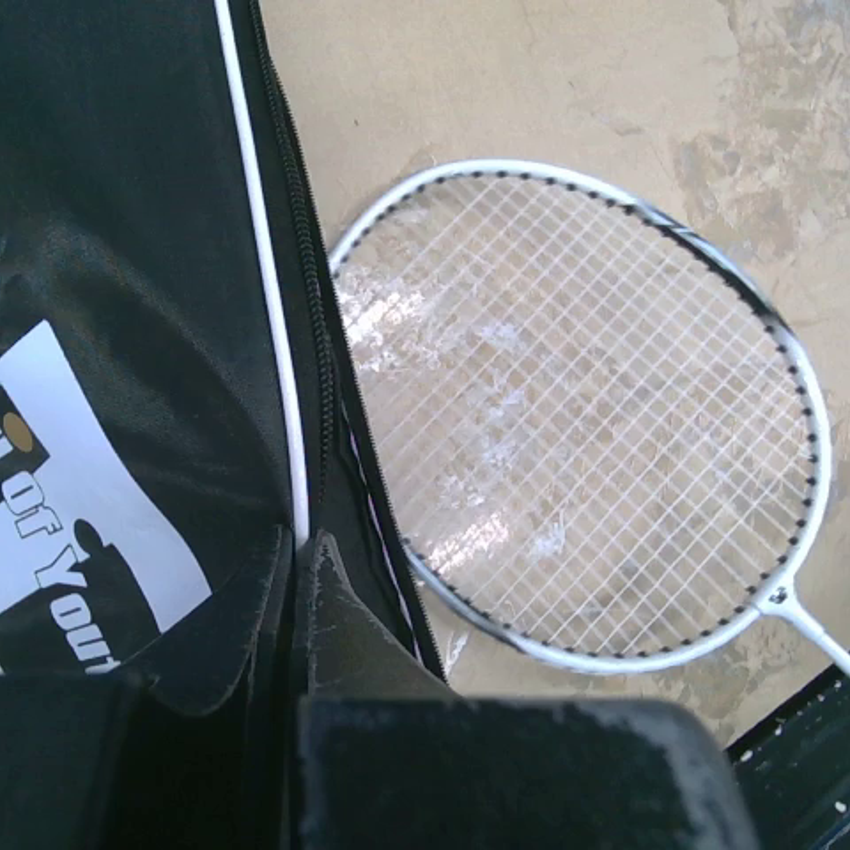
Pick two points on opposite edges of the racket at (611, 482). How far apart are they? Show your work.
Real size ≈ 25.6 cm
Endpoints: (538, 165), (655, 668)
Size in pixels = √((655 - 538)² + (668 - 165)²) = 516 px
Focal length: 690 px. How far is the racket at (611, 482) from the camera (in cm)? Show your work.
Distance = focal length × real size / size in pixels = 690 × 25.6 / 516 = 34.2 cm
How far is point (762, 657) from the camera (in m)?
0.359
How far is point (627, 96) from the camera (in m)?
0.373
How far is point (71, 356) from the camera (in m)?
0.173
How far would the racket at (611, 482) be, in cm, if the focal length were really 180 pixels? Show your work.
Distance = focal length × real size / size in pixels = 180 × 25.6 / 516 = 8.9 cm
